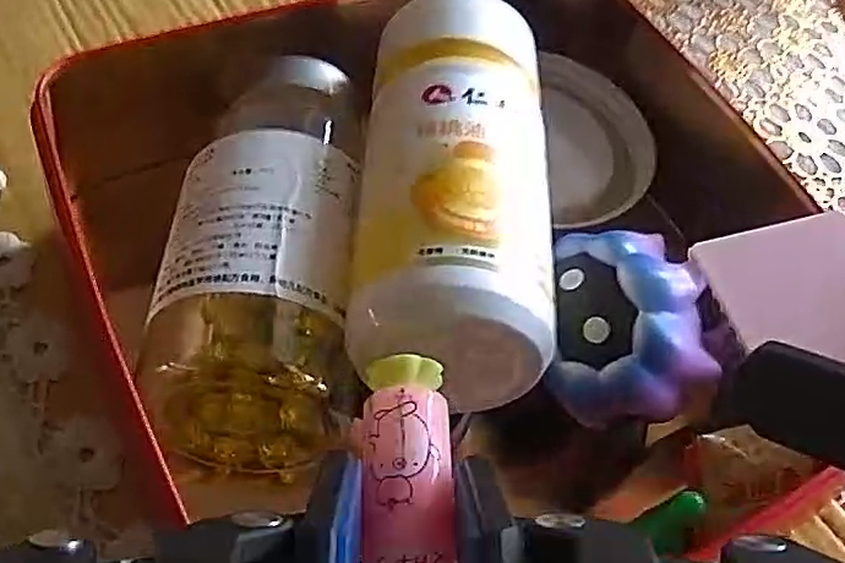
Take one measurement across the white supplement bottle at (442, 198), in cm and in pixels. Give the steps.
Physical size ≈ 4.3 cm
Endpoints: (361, 190), (549, 209)
Size in the image = √((549 - 361)² + (209 - 190)²) = 189 px
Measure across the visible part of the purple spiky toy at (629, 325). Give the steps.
Physical size ≈ 4.7 cm
Endpoints: (624, 230), (634, 419)
Size in the image = √((634 - 624)² + (419 - 230)²) = 189 px
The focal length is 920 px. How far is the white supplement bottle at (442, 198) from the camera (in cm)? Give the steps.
Depth = focal length × physical size / size in the image = 920 × 4.3 / 189 = 20.9 cm
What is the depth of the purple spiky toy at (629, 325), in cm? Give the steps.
Depth = focal length × physical size / size in the image = 920 × 4.7 / 189 = 22.9 cm
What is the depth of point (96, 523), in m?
0.216
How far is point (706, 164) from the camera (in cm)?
26.9
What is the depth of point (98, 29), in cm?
33.1
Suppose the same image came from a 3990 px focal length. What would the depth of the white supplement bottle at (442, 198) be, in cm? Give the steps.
Depth = focal length × physical size / size in the image = 3990 × 4.3 / 189 = 90.8 cm
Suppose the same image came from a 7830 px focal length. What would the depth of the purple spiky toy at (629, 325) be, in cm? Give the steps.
Depth = focal length × physical size / size in the image = 7830 × 4.7 / 189 = 194.7 cm
